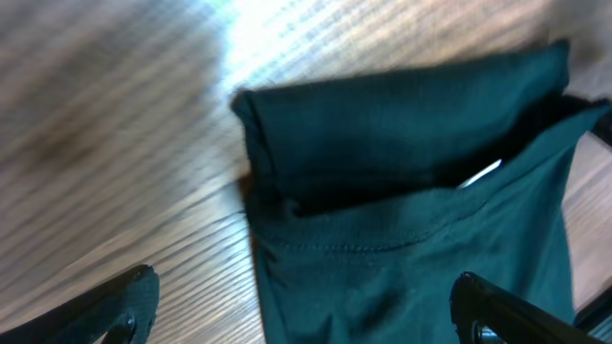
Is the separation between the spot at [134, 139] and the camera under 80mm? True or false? false
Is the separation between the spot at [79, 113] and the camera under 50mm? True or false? false
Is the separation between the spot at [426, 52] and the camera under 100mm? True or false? false
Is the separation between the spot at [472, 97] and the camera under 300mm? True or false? true
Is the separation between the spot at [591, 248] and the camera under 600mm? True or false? true
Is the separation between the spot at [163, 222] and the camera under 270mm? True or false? true
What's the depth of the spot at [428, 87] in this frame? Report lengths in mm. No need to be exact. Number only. 150
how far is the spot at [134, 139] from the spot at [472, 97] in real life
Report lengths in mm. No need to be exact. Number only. 157
